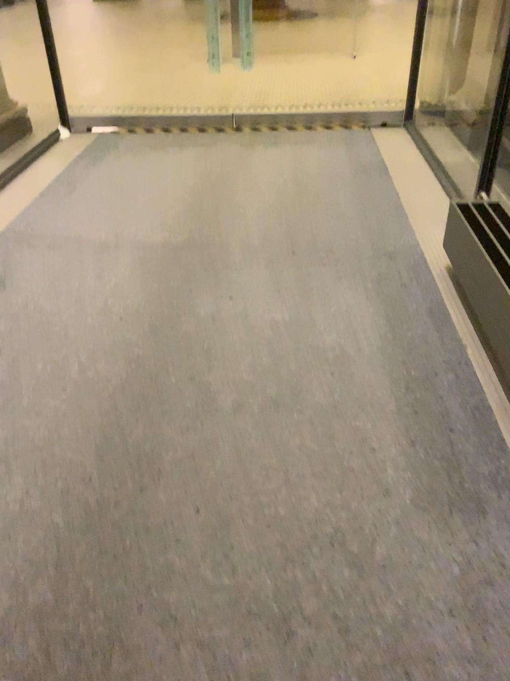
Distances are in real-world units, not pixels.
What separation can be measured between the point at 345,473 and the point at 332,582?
1.09 ft

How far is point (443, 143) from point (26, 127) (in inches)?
126

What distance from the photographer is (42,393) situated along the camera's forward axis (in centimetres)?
189

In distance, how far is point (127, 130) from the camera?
467 centimetres

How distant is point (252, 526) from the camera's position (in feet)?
4.67

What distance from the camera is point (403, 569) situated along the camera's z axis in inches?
51.4

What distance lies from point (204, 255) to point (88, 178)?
1.50m

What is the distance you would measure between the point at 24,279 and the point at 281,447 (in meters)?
1.60

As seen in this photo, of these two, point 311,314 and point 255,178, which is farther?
point 255,178

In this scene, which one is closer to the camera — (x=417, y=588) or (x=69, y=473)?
(x=417, y=588)

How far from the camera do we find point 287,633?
120 cm

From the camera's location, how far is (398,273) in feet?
8.17

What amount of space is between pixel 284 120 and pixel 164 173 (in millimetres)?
1400

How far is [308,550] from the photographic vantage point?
53.5 inches

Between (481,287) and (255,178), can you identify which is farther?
(255,178)

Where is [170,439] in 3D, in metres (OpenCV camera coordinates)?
(-0.25, 0.32, 1.69)

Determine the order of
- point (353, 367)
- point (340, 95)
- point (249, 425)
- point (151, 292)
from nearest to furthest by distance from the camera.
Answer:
point (249, 425) < point (353, 367) < point (151, 292) < point (340, 95)

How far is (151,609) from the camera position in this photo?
49.2 inches

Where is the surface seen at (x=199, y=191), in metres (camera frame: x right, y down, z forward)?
(-0.34, -0.87, 3.45)

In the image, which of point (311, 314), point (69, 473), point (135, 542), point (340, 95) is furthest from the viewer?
point (340, 95)

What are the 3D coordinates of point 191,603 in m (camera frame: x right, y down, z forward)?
(-0.14, 0.60, 1.26)

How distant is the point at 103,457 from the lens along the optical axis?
1634 mm

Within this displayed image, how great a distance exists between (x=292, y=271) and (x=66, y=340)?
1.02 meters
